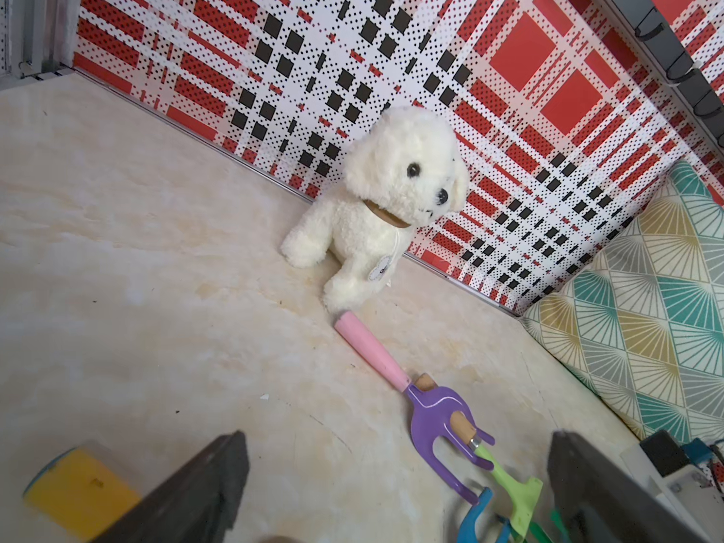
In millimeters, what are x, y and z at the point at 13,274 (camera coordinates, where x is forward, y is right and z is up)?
(254, -239, -2)

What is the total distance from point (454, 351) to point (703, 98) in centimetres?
50.5

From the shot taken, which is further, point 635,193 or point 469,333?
point 635,193

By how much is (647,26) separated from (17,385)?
68.9 cm

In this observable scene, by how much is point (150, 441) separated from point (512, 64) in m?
0.575

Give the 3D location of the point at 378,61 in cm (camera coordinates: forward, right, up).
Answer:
(46.7, 2.7, 28.4)

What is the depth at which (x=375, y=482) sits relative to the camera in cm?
28.0

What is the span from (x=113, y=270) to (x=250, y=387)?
14.4 centimetres

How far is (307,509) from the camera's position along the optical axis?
242 millimetres

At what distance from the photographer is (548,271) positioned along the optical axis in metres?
0.696

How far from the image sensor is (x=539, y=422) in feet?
1.521

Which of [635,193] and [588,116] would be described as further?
[635,193]

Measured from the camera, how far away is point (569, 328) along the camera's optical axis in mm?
604

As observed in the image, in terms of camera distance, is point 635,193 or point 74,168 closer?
point 74,168

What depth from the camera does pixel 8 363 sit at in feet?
0.720

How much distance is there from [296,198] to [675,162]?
0.667 metres

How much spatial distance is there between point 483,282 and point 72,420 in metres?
0.676

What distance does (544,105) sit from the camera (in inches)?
19.21

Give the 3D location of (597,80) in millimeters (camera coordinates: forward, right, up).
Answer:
(460, 362, 274)

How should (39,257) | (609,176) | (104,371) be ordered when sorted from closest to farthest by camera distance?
(104,371) < (39,257) < (609,176)

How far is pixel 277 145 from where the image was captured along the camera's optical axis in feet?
1.795

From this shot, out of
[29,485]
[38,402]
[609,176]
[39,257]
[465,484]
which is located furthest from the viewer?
[609,176]

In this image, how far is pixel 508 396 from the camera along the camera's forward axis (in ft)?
1.536
